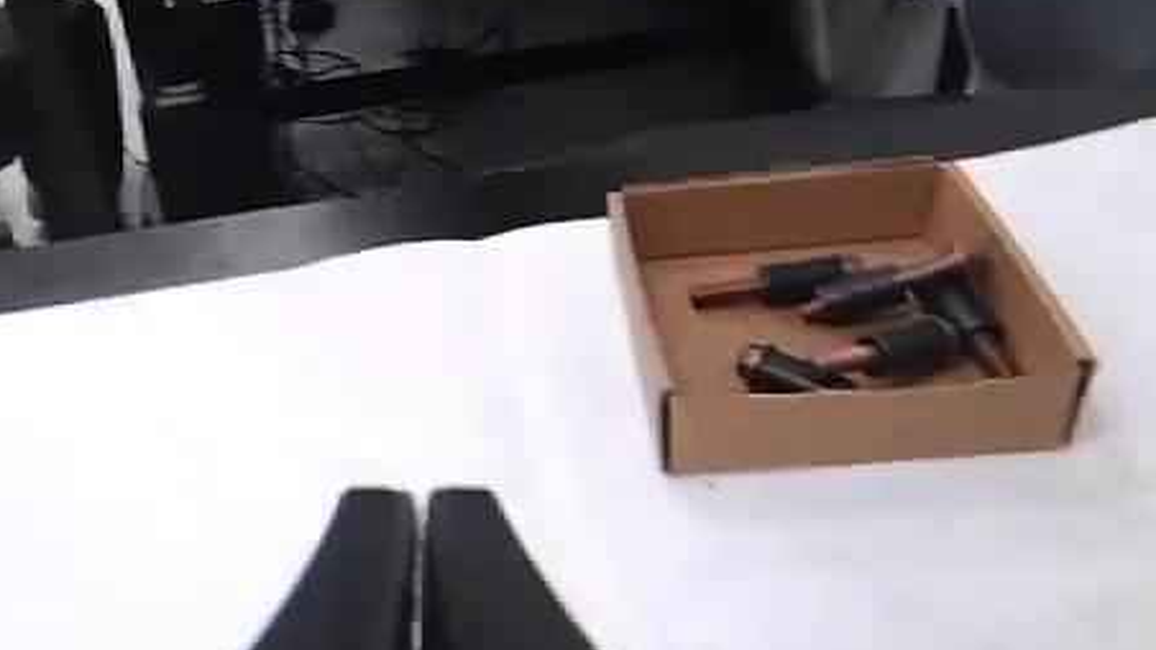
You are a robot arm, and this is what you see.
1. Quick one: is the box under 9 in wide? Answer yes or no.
Yes.
